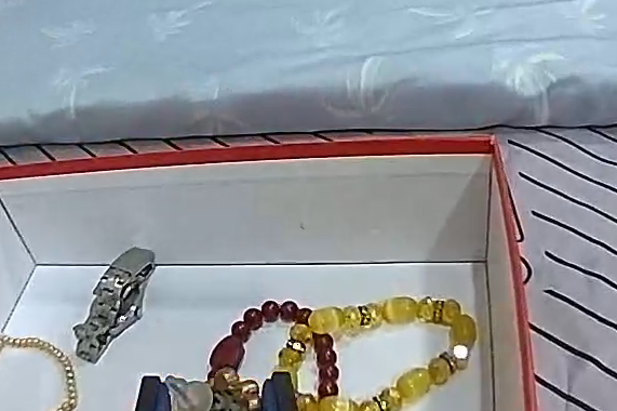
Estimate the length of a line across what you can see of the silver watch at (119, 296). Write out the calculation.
True span ~ 5.7 cm
Opposite edges: (89, 362), (141, 249)
Apparent span = sqrt((141 - 89)**2 + (362 - 249)**2) = 124 px
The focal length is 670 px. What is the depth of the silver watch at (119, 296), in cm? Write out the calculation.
Depth = focal length * true span / apparent span = 670 * 5.7 / 124 = 30.8 cm
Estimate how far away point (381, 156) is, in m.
0.25
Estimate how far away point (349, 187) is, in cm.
26.1
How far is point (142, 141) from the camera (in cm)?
39.2
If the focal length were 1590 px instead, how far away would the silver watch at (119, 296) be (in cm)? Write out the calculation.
Depth = focal length * true span / apparent span = 1590 * 5.7 / 124 = 73.1 cm
